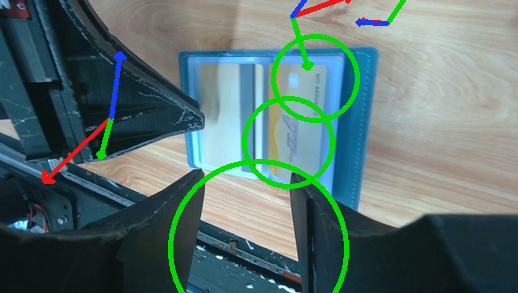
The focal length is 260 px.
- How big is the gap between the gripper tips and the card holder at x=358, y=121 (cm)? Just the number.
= 8.4
